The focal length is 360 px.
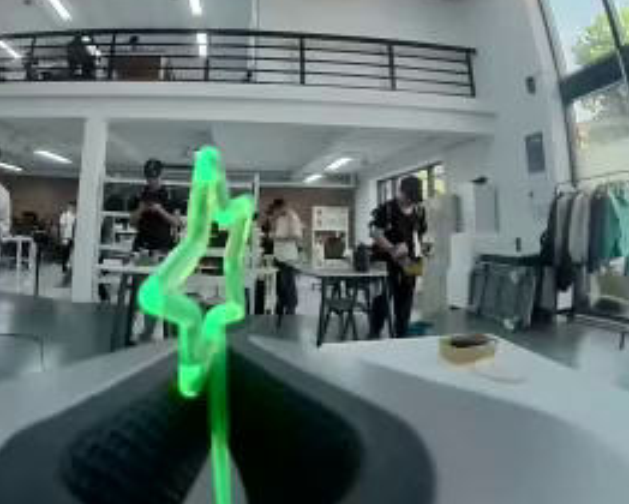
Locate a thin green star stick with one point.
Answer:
[207,270]

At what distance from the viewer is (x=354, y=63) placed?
4720 millimetres

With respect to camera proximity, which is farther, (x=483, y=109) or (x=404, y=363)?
(x=483, y=109)

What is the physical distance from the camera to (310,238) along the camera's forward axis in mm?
8977

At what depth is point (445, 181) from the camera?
6.240 m

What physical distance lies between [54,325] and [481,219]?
551.9 cm

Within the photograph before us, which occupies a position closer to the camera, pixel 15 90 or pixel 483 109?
pixel 15 90

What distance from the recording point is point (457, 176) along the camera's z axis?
19.401ft

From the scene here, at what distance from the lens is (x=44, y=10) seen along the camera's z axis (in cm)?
524.6

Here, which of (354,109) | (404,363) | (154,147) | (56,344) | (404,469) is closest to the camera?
(404,469)

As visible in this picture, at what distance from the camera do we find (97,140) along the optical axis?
12.662 ft

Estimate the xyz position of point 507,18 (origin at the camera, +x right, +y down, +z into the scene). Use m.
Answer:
(2.856, -2.987, 4.265)

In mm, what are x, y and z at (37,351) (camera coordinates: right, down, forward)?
(-2414, 1056, 2746)

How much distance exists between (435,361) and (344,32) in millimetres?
5026

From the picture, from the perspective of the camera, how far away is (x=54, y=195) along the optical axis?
6796 millimetres

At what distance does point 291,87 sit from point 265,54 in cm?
88.3

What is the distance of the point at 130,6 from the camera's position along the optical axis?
562.4cm

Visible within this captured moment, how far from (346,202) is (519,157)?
489.8 cm
